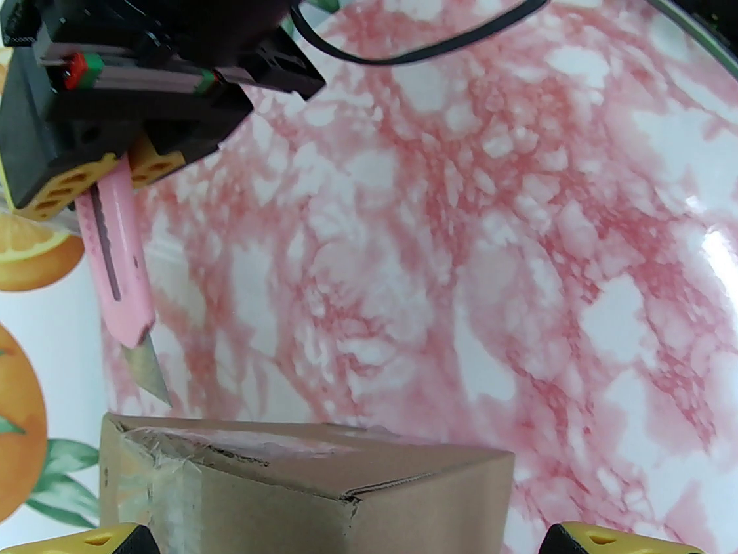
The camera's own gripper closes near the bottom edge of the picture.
Question: Check the distance from my fingertips to the pink utility knife @ (x=119, y=277).
Answer: 3.9 inches

